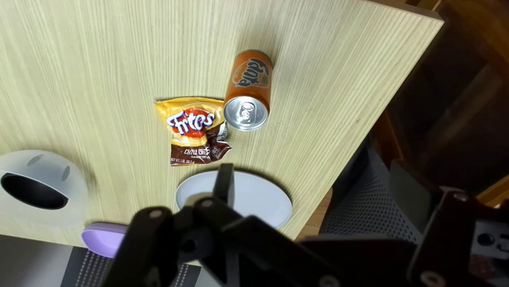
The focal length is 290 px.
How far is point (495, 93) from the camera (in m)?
0.620
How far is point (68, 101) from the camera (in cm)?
49.5
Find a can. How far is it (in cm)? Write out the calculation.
Pixel: (246, 111)
Edges: (227, 88), (270, 92)
Apparent size = sqrt((270 - 227)^2 + (92 - 88)^2) = 43 px
Real size ≈ 5.2 cm
Distance = focal length * real size / apparent size = 290 * 5.2 / 43 = 35.1 cm
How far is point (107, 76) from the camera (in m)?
0.451
